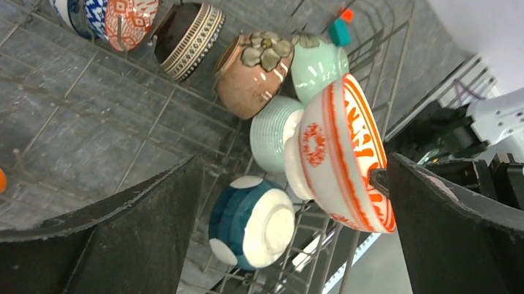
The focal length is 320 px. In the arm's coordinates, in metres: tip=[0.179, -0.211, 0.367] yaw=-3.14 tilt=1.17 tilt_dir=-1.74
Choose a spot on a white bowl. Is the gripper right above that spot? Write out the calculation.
White bowl: pixel (335, 147)
Where the gripper would land: (205, 188)
Error right in the image ~ 0.035 m
Error up in the image ~ 0.011 m
Image right, in the arm's axes = (cos(yaw), sin(yaw)) = (cos(-3.14), sin(-3.14)) = (-1.000, -0.002)
Image up, in the arm's axes = (-sin(yaw), cos(yaw)) = (0.002, -1.000)
Move = error right * image right + error up * image up = 0.035 * (-1.000, -0.002) + 0.011 * (0.002, -1.000) = (-0.035, -0.011) m
Goal = tip + move = (0.179, -0.211) + (-0.035, -0.011) = (0.144, -0.222) m
Distance to move = sqrt((-0.035)**2 + (-0.011)**2) = 0.037 m
Lined up (within 0.02 m)? 0.037 >= 0.02, so no
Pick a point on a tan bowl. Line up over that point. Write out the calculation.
Tan bowl: pixel (255, 61)
Where the gripper would land: (205, 188)
Error right in the image ~ 0.033 m
Error up in the image ~ 0.148 m
Image right, in the arm's axes = (cos(yaw), sin(yaw)) = (cos(-3.14), sin(-3.14)) = (-1.000, -0.002)
Image up, in the arm's axes = (-sin(yaw), cos(yaw)) = (0.002, -1.000)
Move = error right * image right + error up * image up = 0.033 * (-1.000, -0.002) + 0.148 * (0.002, -1.000) = (-0.033, -0.148) m
Goal = tip + move = (0.179, -0.211) + (-0.033, -0.148) = (0.146, -0.359) m
Distance to move = sqrt((-0.033)**2 + (-0.148)**2) = 0.152 m
Lined up before the move (within 0.02 m)? 0.152 >= 0.02, so no
